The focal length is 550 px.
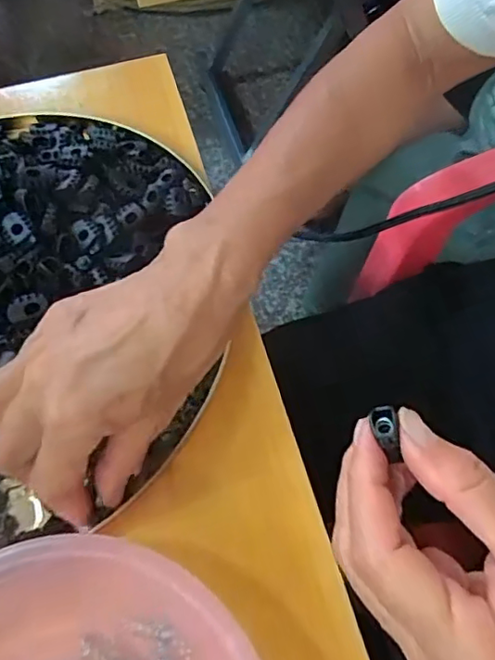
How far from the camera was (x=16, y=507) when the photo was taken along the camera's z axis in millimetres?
315

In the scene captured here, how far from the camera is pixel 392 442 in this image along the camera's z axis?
0.219 m

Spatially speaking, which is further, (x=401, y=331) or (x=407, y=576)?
(x=401, y=331)

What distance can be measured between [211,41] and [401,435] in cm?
112.0

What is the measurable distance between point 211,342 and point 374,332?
0.239 meters

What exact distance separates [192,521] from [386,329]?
225 mm

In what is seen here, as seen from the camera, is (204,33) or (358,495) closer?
(358,495)

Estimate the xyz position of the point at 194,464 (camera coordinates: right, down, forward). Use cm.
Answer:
(-2.8, 6.6, 32.0)

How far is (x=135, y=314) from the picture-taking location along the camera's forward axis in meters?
0.250

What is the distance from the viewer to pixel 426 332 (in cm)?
45.5

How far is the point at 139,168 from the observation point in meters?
0.368

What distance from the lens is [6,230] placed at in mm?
320

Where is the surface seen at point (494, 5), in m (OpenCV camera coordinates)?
(0.125, -0.163, 0.248)

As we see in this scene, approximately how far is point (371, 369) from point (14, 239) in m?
0.290

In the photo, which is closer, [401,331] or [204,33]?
[401,331]

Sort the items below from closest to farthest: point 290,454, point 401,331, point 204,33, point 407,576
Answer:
point 407,576 → point 290,454 → point 401,331 → point 204,33

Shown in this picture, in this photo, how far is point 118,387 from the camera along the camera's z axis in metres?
0.244

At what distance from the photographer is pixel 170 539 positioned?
310 mm

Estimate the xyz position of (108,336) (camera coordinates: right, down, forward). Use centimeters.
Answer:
(-6.0, 0.0, 24.7)

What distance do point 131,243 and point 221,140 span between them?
0.776 m

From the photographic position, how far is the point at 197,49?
111.3 centimetres

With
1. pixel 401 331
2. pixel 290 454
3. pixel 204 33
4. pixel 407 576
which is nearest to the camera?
pixel 407 576

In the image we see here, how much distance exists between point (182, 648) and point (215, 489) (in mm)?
67
